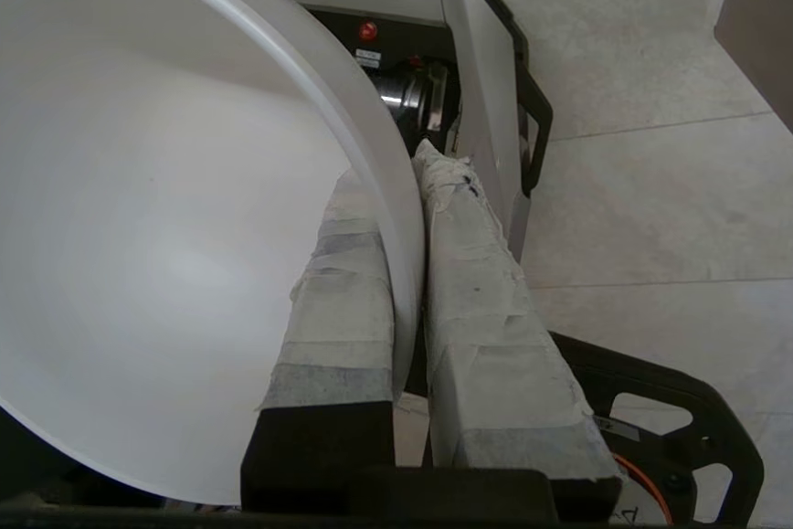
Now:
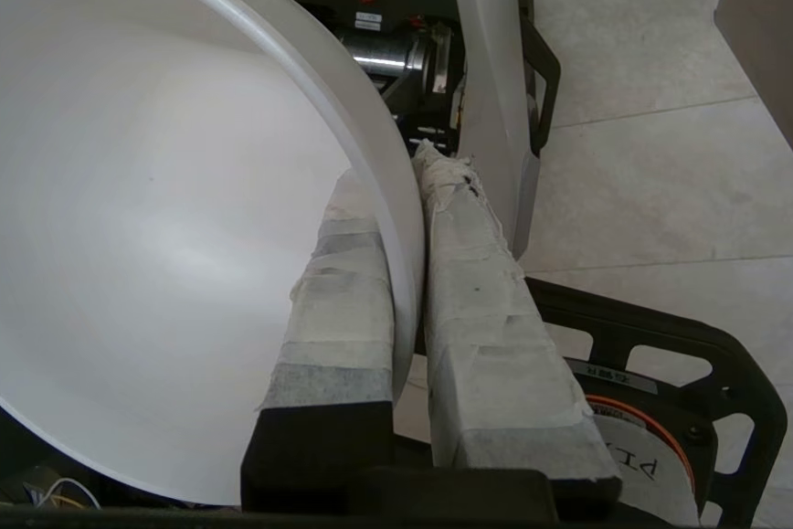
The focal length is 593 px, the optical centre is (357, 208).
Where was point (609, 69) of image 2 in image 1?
[608, 83]
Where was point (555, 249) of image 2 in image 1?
[549, 265]
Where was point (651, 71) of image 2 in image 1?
[650, 86]
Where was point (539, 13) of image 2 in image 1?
[540, 24]
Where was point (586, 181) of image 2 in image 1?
[583, 196]
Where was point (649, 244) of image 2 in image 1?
[644, 262]
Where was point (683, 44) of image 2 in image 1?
[683, 59]
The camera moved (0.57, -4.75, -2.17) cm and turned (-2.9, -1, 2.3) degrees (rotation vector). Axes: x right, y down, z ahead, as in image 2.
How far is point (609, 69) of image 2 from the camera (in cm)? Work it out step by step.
Match in image 1: (608, 83)
Lens distortion: small
With the camera's turn undone = (608, 83) rotated by (2.9, 1, -2.3) degrees = (618, 40)
Shift in y = 40 - 69 = -29 px
Pixels from centre = 40 - 208 = -168 px
Depth = (focal length * move down - pixels from centre * move ahead) / shift = (593 * (-4.75) - (-168) * (-2.17)) / (-29) = (-2816.75 - 364.56) / (-29) = -3181.31 / (-29) = 109.7 cm
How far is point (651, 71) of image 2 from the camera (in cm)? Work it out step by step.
Match in image 1: (650, 86)
Lens distortion: small
With the camera's turn undone = (650, 86) rotated by (2.9, 1, -2.3) degrees = (661, 41)
Shift in y = 41 - 71 = -30 px
Pixels from centre = 41 - 208 = -167 px
Depth = (focal length * move down - pixels from centre * move ahead) / shift = (593 * (-4.75) - (-167) * (-2.17)) / (-30) = (-2816.75 - 362.39) / (-30) = -3179.14 / (-30) = 106.0 cm
